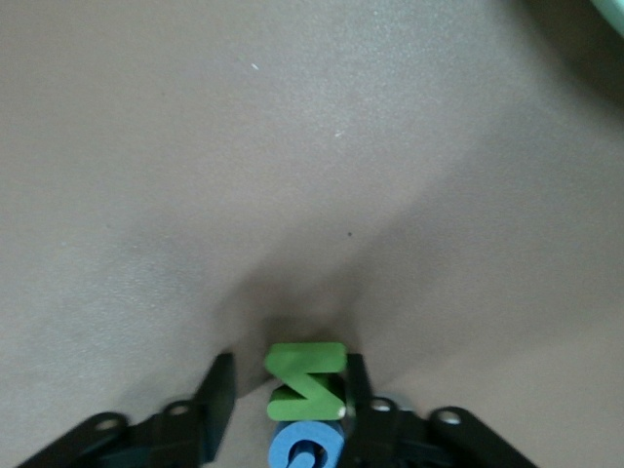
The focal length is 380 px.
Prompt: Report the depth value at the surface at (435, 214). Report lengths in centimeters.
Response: 14.6 cm.

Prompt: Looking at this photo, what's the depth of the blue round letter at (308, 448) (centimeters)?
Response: 15.6 cm.

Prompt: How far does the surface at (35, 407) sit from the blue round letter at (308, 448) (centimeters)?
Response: 11.8 cm.

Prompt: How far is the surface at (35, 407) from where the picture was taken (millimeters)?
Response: 160 mm.

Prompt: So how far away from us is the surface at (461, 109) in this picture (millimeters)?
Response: 140 mm.

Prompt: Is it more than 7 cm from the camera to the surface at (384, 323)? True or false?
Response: True.

